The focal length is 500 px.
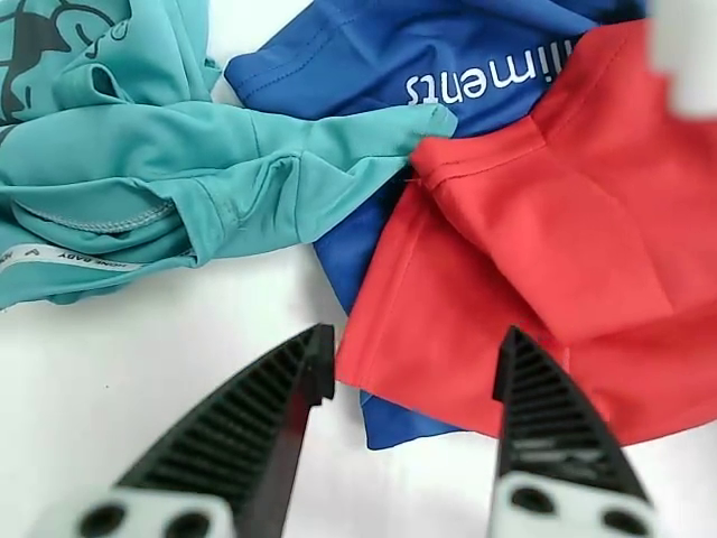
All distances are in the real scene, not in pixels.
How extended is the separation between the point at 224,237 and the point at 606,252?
168 millimetres

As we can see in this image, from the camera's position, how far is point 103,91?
220 mm

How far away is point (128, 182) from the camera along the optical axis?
0.21m

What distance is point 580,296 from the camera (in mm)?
218

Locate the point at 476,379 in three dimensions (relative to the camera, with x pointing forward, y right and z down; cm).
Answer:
(23.3, 5.5, 5.1)

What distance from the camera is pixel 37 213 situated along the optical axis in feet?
0.72

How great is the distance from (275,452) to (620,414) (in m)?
0.19

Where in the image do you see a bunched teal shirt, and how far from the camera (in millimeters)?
(124, 157), 217 millimeters

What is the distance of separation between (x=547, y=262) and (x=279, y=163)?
123 millimetres

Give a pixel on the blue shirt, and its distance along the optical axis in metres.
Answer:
(448, 67), 0.245 metres

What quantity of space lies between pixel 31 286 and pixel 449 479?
0.735 feet

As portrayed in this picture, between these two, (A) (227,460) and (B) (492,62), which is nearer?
(A) (227,460)

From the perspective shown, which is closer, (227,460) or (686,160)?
(227,460)

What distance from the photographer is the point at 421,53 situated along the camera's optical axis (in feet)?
0.80

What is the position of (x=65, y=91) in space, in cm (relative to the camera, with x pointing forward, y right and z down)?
(21.9, -12.6, -7.6)

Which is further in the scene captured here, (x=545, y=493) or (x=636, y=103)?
(x=636, y=103)

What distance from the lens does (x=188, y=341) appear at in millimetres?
283

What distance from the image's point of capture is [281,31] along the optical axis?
0.837 ft

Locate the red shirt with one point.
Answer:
[560,258]

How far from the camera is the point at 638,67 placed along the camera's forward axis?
0.22m
